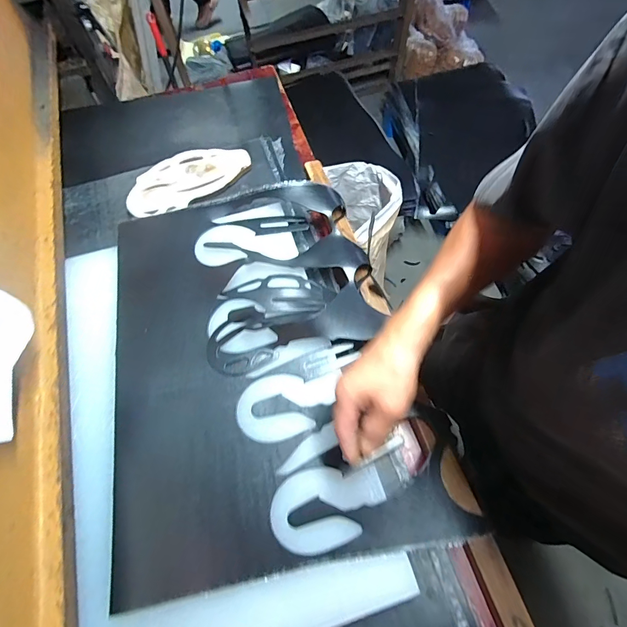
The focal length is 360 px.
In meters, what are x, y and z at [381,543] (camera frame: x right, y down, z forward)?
(0.081, 0.274, 0.426)

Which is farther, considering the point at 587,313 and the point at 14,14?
the point at 14,14

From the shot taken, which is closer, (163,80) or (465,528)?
(465,528)

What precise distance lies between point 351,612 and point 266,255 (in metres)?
0.487

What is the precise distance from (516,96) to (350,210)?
115.4cm

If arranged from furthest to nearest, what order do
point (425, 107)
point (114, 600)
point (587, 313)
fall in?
point (425, 107) > point (114, 600) > point (587, 313)

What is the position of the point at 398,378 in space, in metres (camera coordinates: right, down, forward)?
(0.083, 0.064, 0.348)

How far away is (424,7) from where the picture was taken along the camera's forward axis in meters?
1.885

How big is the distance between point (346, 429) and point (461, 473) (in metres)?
0.208

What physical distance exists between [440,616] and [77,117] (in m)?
1.124

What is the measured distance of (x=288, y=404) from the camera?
49.6 cm

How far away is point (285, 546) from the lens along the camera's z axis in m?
0.426

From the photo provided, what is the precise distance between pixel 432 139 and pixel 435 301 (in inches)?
62.35

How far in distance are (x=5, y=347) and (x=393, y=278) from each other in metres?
1.419

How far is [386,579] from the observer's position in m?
0.409

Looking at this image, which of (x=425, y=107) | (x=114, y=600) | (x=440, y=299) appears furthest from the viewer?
(x=425, y=107)

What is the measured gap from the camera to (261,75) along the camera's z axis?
850 millimetres

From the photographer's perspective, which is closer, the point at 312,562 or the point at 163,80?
the point at 312,562

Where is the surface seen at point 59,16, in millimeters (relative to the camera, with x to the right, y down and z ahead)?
(-587, -686, 825)

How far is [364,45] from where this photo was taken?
1889 mm

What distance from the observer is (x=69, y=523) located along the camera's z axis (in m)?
0.402

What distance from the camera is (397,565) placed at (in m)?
0.415

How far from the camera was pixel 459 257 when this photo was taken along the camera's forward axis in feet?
1.161
